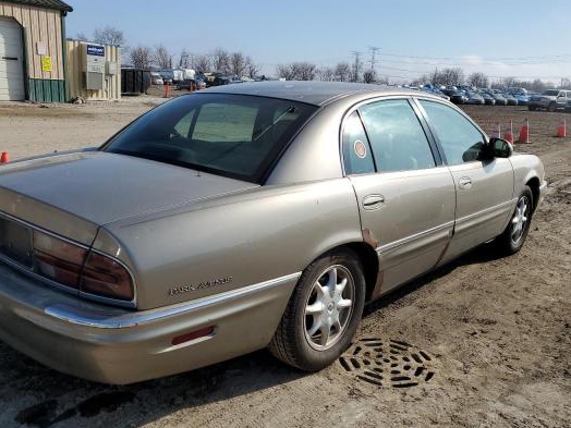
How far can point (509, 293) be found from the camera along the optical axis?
4.56 metres

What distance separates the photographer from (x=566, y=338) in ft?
12.4

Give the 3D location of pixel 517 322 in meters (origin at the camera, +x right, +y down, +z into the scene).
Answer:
(1.67, 0.79, 4.02)

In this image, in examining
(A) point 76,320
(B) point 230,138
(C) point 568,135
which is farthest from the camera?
(C) point 568,135

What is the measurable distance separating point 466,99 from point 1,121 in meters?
45.5

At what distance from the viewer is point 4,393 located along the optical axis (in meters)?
2.81

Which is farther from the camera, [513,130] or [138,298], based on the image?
[513,130]

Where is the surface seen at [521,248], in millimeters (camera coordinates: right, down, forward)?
(2429, 358, 5704)

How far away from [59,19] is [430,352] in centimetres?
2259

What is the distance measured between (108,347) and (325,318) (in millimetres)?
1288

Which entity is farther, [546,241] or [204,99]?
[546,241]

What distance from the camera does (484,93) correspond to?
63.2 m

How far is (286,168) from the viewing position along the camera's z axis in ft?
9.65

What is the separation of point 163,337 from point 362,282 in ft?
4.50

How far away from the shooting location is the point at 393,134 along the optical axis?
3.74 m

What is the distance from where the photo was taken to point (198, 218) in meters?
2.47

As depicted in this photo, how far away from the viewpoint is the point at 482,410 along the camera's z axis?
2.91m

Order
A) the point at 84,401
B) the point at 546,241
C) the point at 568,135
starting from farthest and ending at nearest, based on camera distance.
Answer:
the point at 568,135 > the point at 546,241 > the point at 84,401

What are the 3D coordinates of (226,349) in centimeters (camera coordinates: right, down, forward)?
(-28, 64, 266)

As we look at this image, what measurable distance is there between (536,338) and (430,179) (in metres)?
1.30

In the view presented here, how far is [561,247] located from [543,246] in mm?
184

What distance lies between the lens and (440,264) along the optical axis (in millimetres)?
4249

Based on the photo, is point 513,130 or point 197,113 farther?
point 513,130
